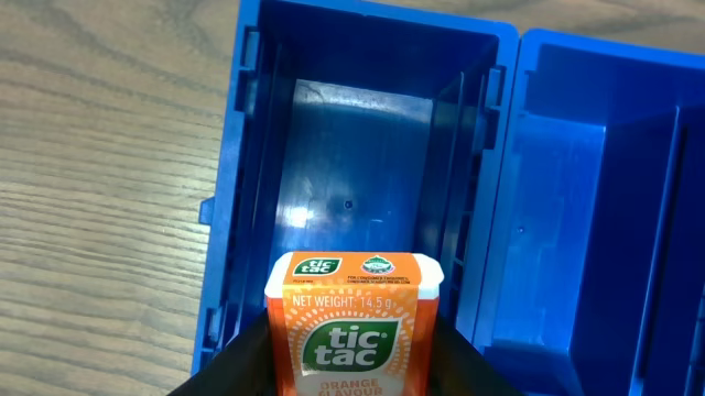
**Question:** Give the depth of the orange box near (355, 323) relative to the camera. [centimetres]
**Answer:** 7.2 centimeters

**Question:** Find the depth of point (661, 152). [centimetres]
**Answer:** 16.4 centimeters

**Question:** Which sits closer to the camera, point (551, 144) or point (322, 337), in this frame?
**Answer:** Point (322, 337)

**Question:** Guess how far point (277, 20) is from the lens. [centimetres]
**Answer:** 13.7 centimeters

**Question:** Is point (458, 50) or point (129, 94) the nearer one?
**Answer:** Point (458, 50)

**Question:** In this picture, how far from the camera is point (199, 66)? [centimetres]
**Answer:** 20.6 centimeters

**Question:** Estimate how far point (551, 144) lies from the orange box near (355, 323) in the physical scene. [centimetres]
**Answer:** 18.4 centimeters

